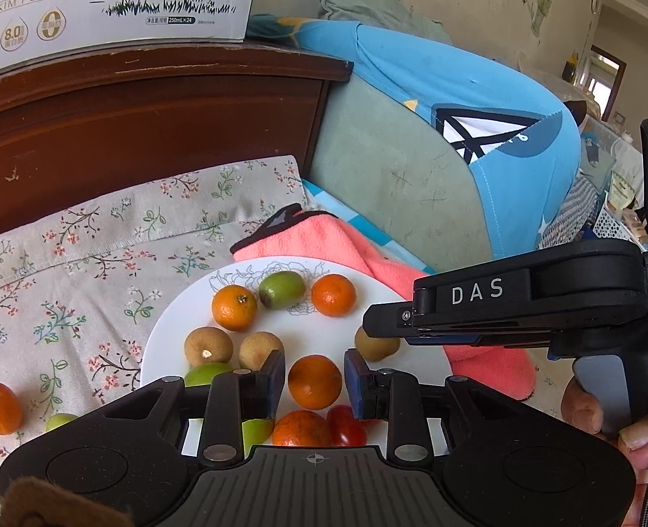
distance between the spot at x=432, y=12 and the orange at x=315, y=382 = 1186 mm
closest between the spot at x=527, y=200 and the orange at x=315, y=382 = the orange at x=315, y=382
which nearer the spot at x=309, y=501 or the plate at x=172, y=327 = the spot at x=309, y=501
spatial distance the spot at x=228, y=258 to the plate at x=172, y=327 = 103 mm
the spot at x=432, y=12 camera range = 814 mm
estimated depth of the spot at x=494, y=294 = 88 mm
